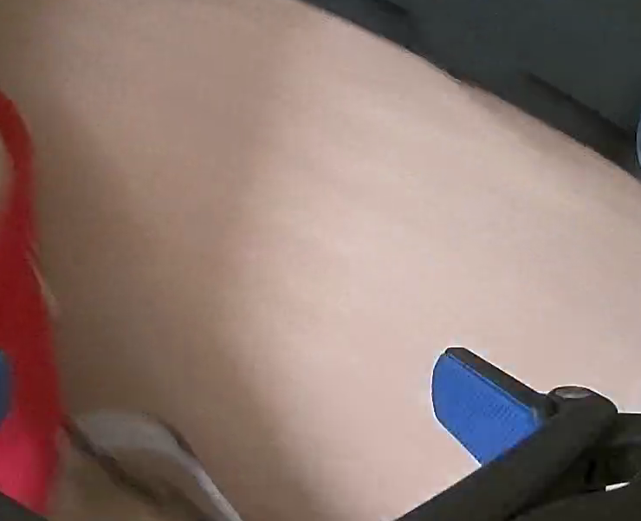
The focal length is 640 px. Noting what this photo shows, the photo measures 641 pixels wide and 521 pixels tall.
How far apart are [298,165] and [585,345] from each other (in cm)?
16.7

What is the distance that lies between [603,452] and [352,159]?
0.21 meters

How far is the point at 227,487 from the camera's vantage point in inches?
13.75

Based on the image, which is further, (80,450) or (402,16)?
(80,450)

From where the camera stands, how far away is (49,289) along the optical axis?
0.33m

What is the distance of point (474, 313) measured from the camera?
303mm

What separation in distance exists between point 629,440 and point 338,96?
0.22 metres

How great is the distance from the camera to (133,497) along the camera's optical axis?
34.0 cm

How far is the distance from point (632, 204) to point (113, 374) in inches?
11.09

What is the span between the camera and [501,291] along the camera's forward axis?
29.7cm

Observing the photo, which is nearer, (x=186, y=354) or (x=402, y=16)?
(x=402, y=16)

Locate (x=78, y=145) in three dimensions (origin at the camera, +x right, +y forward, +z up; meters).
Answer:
(-0.120, 0.299, 0.057)

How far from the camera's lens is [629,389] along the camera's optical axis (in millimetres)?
302

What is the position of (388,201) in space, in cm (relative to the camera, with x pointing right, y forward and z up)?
(3.1, 29.1, 2.6)

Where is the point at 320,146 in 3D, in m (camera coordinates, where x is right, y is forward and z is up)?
(0.000, 0.286, 0.051)

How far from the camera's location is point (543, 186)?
27.8 cm

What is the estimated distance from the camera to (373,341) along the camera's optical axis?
31.4 cm

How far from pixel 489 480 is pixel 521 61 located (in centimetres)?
20.7

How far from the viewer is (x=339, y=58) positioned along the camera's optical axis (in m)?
0.27

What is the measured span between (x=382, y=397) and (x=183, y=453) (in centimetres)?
11.1
